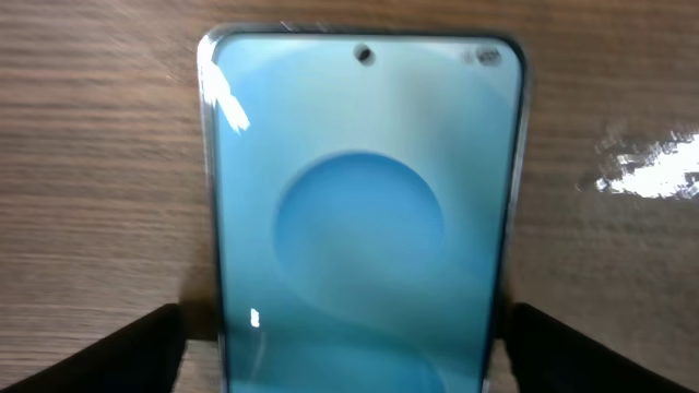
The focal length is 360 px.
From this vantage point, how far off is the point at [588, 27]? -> 3.1 inches
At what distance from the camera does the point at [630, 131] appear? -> 3.3 inches
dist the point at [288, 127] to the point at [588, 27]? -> 2.8 inches
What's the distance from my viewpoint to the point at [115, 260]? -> 3.7 inches
